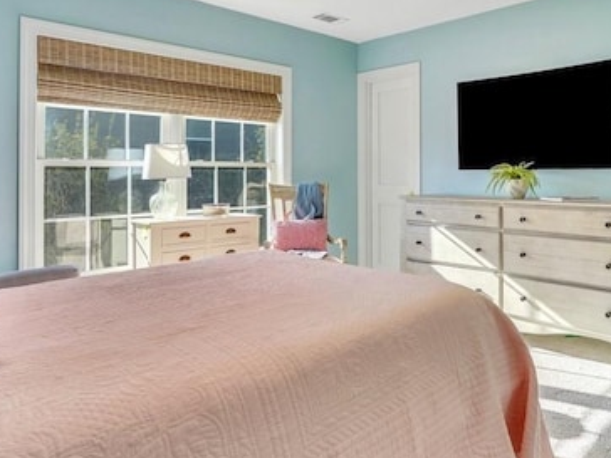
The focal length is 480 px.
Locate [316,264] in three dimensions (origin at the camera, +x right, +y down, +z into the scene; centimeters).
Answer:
(7, 16, 227)

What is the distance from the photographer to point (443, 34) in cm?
418

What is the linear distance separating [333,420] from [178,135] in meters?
3.29

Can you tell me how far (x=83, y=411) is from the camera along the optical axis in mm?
952

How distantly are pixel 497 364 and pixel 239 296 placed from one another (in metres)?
0.92

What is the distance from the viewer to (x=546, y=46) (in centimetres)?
344

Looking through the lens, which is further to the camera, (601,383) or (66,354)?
(601,383)

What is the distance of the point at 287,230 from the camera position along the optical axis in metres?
4.03

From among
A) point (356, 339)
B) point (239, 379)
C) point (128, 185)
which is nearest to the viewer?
point (239, 379)

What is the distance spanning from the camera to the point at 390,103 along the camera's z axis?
480cm

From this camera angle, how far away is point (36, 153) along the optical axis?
3.42 m

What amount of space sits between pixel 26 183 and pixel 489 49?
358cm

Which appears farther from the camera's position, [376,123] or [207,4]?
[376,123]

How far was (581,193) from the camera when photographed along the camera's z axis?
11.0 feet

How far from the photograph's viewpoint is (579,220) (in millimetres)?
2846

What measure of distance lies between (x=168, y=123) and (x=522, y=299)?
9.87 feet

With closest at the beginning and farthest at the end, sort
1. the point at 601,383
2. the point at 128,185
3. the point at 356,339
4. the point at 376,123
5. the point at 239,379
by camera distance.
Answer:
the point at 239,379 → the point at 356,339 → the point at 601,383 → the point at 128,185 → the point at 376,123

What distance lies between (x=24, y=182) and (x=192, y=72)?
140cm

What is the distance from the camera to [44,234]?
3520 millimetres

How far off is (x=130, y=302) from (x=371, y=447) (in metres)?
0.92

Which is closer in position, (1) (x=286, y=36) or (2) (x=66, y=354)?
(2) (x=66, y=354)

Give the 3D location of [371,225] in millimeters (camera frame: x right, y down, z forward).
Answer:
(727, -46, 5083)

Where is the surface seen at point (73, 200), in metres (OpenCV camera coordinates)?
(-1.59, -0.22, 3.65)
